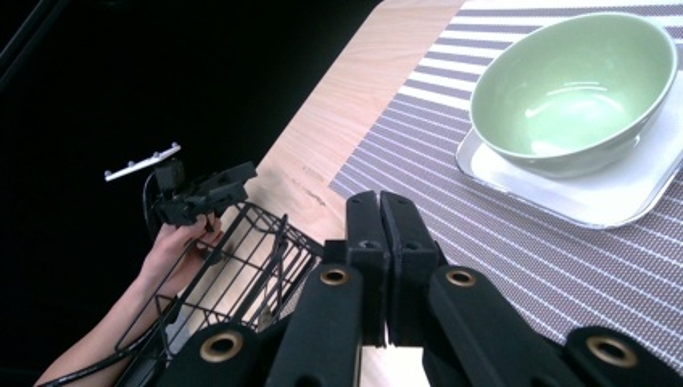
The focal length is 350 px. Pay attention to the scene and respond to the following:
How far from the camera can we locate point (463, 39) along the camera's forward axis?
0.421 metres

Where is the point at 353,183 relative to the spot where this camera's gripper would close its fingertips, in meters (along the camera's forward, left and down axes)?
(0.313, -0.006, -0.019)

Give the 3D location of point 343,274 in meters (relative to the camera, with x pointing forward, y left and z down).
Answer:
(0.072, -0.001, 0.017)

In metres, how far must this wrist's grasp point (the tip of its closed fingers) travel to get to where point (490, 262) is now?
0.206

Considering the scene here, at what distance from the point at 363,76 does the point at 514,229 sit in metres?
0.334

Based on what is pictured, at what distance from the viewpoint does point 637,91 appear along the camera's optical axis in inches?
9.54

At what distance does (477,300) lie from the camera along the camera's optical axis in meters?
0.063

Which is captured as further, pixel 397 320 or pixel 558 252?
pixel 558 252

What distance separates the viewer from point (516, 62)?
28.3 centimetres

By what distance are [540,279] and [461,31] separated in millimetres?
318

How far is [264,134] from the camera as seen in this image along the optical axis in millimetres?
1225

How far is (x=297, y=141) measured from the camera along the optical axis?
554 mm

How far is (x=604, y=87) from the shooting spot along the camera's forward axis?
0.266m

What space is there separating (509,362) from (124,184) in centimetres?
121.7

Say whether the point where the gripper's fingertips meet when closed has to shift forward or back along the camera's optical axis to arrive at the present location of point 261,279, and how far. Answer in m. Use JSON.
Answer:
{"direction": "forward", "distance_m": 0.132}

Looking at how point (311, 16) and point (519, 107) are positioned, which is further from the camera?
point (311, 16)

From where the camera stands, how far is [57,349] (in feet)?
3.552

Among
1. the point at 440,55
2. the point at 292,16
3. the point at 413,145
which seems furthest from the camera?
the point at 292,16

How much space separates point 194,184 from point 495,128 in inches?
15.14

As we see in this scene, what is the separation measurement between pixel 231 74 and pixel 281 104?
19.4cm

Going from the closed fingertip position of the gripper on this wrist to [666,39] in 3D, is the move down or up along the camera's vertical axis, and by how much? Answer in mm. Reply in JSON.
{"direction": "up", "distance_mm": 99}

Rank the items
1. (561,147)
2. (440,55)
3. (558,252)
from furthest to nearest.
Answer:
1. (440,55)
2. (561,147)
3. (558,252)

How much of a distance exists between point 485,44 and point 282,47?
879 millimetres

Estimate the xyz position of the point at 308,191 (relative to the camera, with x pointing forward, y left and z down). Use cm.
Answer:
(47.5, 4.4, -0.3)

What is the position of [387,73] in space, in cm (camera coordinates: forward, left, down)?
(48.8, -6.5, -16.7)

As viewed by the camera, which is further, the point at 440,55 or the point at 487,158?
the point at 440,55

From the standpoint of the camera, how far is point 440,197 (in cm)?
33.7
